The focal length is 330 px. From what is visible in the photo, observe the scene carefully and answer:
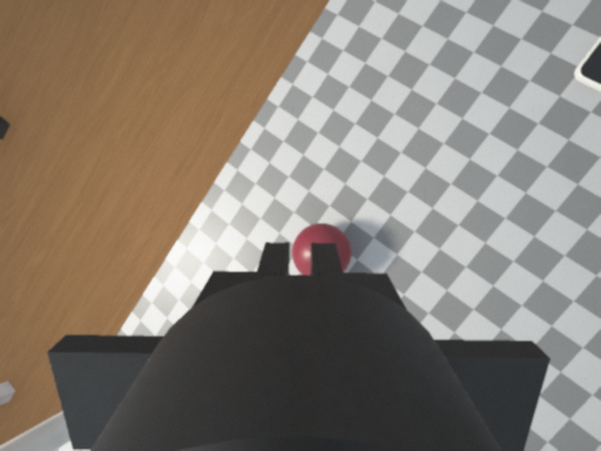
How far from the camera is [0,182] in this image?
72.27 inches

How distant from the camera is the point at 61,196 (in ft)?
5.602

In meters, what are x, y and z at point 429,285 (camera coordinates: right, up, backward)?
(0.144, -0.068, -0.374)

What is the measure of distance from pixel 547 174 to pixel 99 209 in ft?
5.880

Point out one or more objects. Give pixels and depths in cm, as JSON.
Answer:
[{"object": "ball", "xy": [319, 236], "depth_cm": 34.8}]

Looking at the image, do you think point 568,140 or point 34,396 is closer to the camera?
point 568,140

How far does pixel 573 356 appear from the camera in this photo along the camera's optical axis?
0.335 m

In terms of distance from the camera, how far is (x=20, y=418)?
1.756m

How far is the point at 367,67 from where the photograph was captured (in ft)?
1.308

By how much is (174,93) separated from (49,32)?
2.875 ft

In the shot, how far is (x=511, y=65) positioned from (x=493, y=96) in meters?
0.036

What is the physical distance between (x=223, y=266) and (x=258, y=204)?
0.095 m

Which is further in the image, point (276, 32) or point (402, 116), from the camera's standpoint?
point (276, 32)

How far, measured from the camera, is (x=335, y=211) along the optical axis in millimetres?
406

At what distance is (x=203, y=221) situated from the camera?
458 millimetres

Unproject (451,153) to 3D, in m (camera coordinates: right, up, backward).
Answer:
(0.167, 0.080, -0.371)

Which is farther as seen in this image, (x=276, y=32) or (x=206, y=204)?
(x=276, y=32)

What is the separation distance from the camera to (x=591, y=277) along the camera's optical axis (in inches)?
13.07
